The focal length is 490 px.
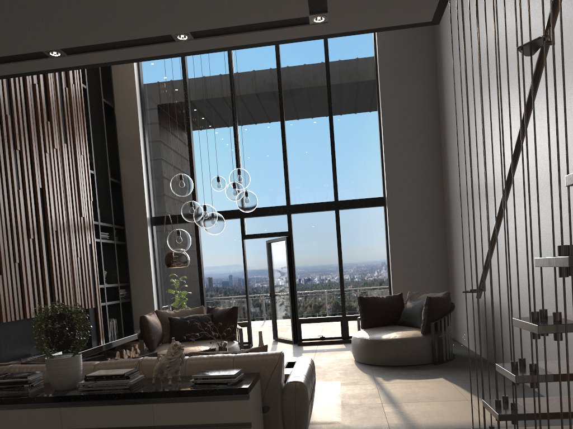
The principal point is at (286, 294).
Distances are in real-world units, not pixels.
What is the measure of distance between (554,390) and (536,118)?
2430 millimetres

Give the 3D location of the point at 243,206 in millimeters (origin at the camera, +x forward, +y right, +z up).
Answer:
(5283, -462, 948)

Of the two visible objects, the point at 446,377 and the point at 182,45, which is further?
the point at 446,377

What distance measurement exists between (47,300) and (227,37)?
4.61 meters

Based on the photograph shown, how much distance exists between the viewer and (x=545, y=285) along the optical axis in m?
4.40

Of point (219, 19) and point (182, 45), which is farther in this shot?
point (182, 45)

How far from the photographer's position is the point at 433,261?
8357mm

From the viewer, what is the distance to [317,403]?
4.84 m

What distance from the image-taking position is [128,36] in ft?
8.51

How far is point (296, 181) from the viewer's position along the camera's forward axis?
8806 mm

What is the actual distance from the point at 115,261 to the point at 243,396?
6390 millimetres

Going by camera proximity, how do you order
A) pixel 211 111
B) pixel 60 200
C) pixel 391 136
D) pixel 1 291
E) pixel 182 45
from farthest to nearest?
1. pixel 211 111
2. pixel 391 136
3. pixel 60 200
4. pixel 1 291
5. pixel 182 45

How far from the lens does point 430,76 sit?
820cm

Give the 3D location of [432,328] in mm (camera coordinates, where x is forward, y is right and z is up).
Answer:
(6287, 1871, -438)

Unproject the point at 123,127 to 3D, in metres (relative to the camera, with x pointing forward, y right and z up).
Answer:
(8.83, -2.94, 3.01)

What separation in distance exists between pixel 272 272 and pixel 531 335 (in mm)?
7922

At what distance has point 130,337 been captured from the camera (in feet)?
26.6

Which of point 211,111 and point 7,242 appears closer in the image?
point 7,242

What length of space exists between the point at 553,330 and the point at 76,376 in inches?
105

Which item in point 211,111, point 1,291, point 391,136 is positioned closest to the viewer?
point 1,291

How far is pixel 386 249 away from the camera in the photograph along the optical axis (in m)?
8.59

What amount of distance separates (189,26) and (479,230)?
4.87 meters

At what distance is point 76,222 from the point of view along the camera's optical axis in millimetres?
6969
